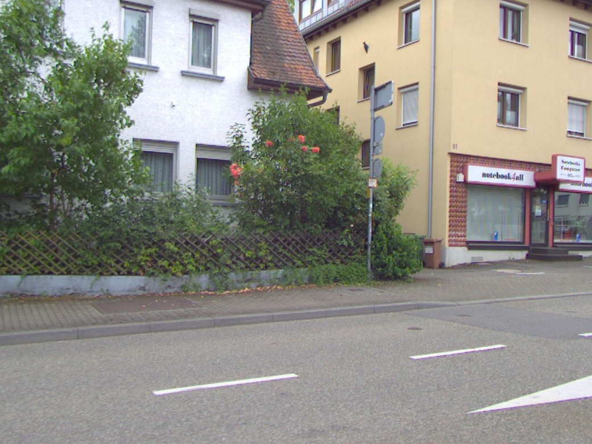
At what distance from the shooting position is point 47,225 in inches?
395

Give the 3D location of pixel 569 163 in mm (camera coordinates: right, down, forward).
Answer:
(9249, -1942, 19813)

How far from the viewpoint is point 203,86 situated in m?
13.7

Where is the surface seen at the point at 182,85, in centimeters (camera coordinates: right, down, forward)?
(-281, -323, 1349)

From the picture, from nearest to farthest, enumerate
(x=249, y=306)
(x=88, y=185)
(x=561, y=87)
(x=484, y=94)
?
(x=249, y=306) → (x=88, y=185) → (x=484, y=94) → (x=561, y=87)

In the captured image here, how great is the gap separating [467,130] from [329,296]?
10511 millimetres

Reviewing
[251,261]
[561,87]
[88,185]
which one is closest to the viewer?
[88,185]

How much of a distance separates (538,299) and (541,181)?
11.0m

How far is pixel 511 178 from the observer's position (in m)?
19.6

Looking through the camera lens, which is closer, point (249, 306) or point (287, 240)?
point (249, 306)

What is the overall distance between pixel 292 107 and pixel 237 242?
3134mm

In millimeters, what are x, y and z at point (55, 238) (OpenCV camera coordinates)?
(-4295, 287, 9665)

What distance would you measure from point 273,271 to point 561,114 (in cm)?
1470

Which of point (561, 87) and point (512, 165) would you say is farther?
point (561, 87)

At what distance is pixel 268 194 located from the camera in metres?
12.2

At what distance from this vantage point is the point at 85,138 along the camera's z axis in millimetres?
9906

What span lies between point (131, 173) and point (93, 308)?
3.23m

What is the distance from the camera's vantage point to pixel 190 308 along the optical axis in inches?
342

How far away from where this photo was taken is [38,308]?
840 centimetres

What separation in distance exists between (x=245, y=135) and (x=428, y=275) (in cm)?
561

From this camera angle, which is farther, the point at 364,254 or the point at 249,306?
the point at 364,254

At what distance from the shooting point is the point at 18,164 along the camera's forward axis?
837 cm

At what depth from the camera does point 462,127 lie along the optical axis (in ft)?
60.6
